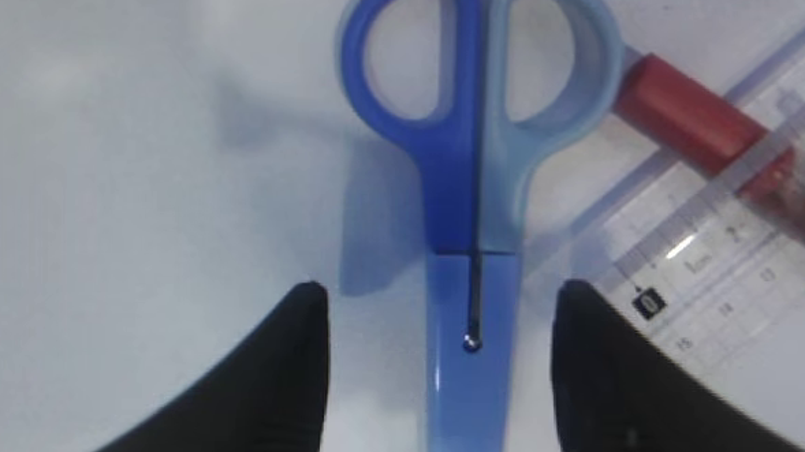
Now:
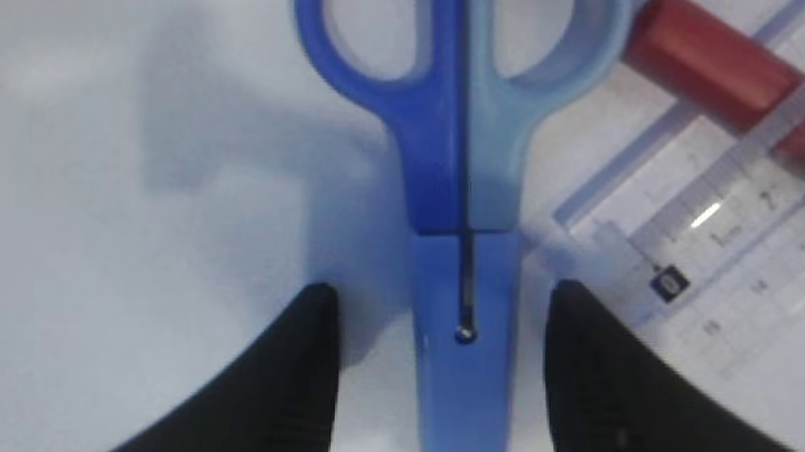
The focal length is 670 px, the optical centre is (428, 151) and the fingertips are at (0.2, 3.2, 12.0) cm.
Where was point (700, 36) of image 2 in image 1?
[678, 94]
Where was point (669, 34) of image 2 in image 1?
[652, 91]
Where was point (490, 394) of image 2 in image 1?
[493, 398]
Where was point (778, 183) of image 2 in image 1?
[742, 221]
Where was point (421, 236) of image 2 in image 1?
[437, 255]
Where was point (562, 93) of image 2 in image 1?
[562, 137]
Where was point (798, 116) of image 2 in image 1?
[759, 164]
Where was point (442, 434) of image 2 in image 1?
[448, 432]
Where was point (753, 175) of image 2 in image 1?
[721, 212]
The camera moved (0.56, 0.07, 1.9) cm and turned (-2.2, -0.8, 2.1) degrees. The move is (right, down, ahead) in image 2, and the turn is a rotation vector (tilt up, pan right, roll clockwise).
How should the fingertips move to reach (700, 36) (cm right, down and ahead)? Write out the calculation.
Match in image 1: (678, 94)
Lens distortion: small
With the camera's turn undone = (678, 94) rotated by (2.2, 0.8, -2.1) degrees = (687, 58)
Parallax in y = 58 - 36 = 22 px
Pixels from centre = 58 - 151 = -93 px
Depth = (focal length · move down - pixels from centre · move ahead) / parallax = (670 · 0.07 - (-93) · 1.9) / 22 = (46.9 - (-176.7)) / 22 = 223.6 / 22 = 10.2 cm
Right of the camera = (x - centre x) · depth / focal length = (700 - 428) · 10.2 / 670 = 4.1 cm
Down from the camera = (y - centre y) · depth / focal length = (36 - 151) · 10.2 / 670 = -1.8 cm
From the fingertips = (right, down, depth) - fingertips = (4.1, -1.8, 10.2) - (0.2, 3.2, 12.0) = (3.9, -5.0, -1.8) cm
Between the fingers? no
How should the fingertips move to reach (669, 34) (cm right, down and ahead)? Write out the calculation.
Match in image 1: (652, 91)
Lens distortion: small, but the parallax is too slight for a reliable depth
Estimated depth ≈ 10.2 cm
Right of the camera = (x - centre x) · depth / focal length = (669 - 428) · 10.2 / 670 = 3.7 cm
Down from the camera = (y - centre y) · depth / focal length = (34 - 151) · 10.2 / 670 = -1.8 cm
From the fingertips = (right, down, depth) - fingertips = (3.7, -1.8, 10.2) - (0.2, 3.2, 12.0) = (3.5, -5.0, -1.8) cm
Between the fingers? no
